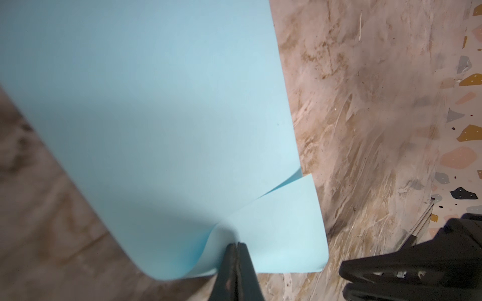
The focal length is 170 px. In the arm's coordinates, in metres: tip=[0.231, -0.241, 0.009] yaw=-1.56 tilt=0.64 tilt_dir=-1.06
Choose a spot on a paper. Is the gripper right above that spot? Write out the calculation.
Paper: at (144, 87)
Going straight down, the gripper lands at: (232, 252)
Error right in the picture ≈ -0.038 m
Error up in the picture ≈ 0.079 m
Picture right, in the arm's axes = (cos(yaw), sin(yaw)) = (cos(-1.56), sin(-1.56)) = (0.011, -1.000)
Picture up, in the arm's axes = (-sin(yaw), cos(yaw)) = (1.000, 0.011)
Move = error right × picture right + error up × picture up = -0.038 × (0.011, -1.000) + 0.079 × (1.000, 0.011) = (0.079, 0.039) m
New position = tip + move = (0.231, -0.241) + (0.079, 0.039) = (0.310, -0.202) m
Length of the move = √(0.079² + 0.039²) = 0.088 m
Lined up (within 0.02 m)? 0.088 ≥ 0.02, so no
